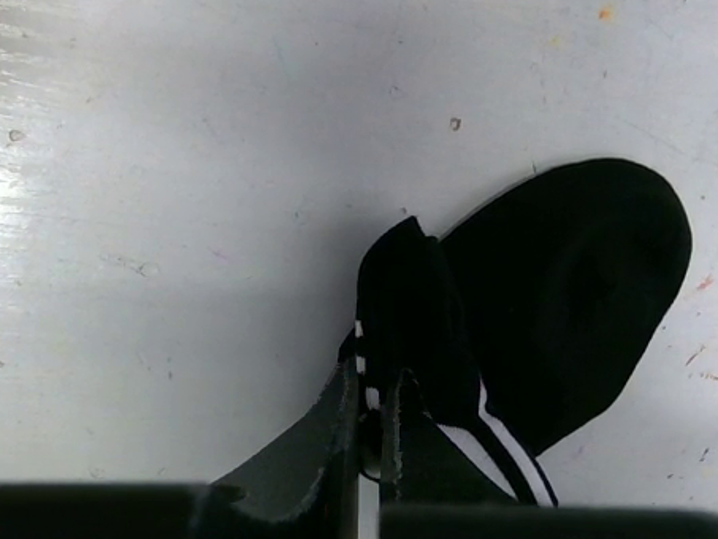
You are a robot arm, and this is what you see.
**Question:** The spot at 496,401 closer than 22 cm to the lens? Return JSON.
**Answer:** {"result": true}

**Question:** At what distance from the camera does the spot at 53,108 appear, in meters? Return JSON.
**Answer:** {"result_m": 0.120}

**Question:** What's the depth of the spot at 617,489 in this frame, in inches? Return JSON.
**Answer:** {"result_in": 8.5}

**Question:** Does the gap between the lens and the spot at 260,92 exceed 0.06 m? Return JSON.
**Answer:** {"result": true}

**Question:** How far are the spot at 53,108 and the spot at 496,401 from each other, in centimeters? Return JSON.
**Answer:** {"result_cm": 12.9}

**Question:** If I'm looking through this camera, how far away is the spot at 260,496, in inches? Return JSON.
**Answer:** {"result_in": 2.9}

